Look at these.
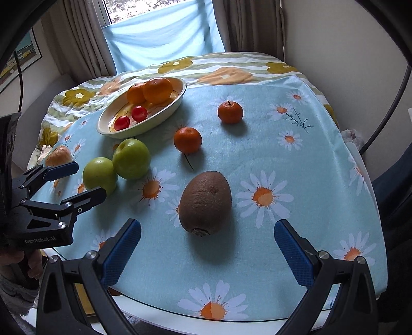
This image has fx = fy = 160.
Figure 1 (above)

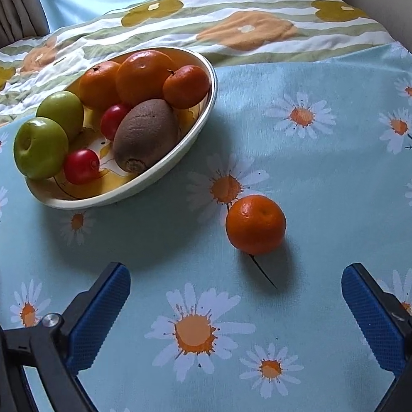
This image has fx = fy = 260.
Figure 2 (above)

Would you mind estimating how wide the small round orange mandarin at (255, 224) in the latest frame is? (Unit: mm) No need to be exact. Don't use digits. thirty-six millimetres
